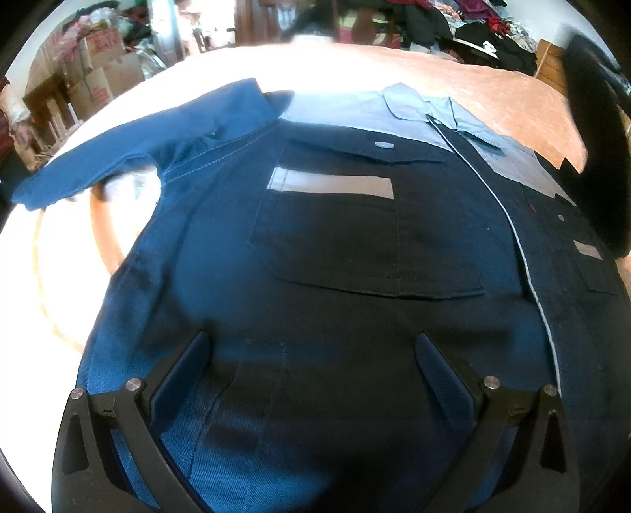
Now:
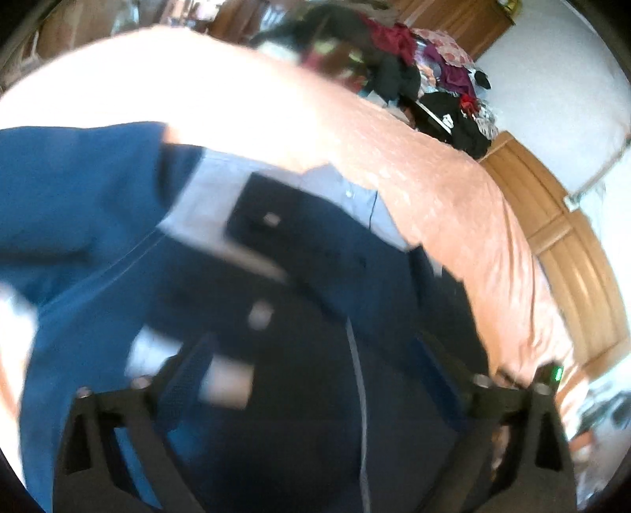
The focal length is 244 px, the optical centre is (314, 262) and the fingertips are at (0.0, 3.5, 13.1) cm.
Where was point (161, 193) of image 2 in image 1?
[271, 106]
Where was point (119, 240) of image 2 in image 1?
[243, 126]
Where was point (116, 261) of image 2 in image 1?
[244, 135]
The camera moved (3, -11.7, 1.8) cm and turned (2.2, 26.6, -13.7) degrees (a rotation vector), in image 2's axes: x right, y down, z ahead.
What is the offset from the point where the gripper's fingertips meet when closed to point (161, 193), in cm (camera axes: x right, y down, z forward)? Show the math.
Match in image 1: (271, 106)
Lens distortion: too large to triangulate
Depth by eye ≈ 18.6 cm
Right of the camera ≈ -14.1 cm
Down from the camera ≈ -6.4 cm
From the fingertips = (right, down, depth) − fingertips = (-14.1, -6.4, 18.6) − (0.0, 3.5, 13.1) = (-14.1, -9.9, 5.5) cm
Is that point where the fingertips would close? no
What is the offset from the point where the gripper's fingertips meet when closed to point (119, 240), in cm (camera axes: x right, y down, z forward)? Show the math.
Match in image 1: (243, 126)
Lens distortion: too large to triangulate
Depth by eye ≈ 14.4 cm
Right of the camera ≈ -15.1 cm
Down from the camera ≈ -1.7 cm
From the fingertips = (right, down, depth) − fingertips = (-15.1, -1.7, 14.4) − (0.0, 3.5, 13.1) = (-15.1, -5.2, 1.3) cm
Is that point where the fingertips would close? no
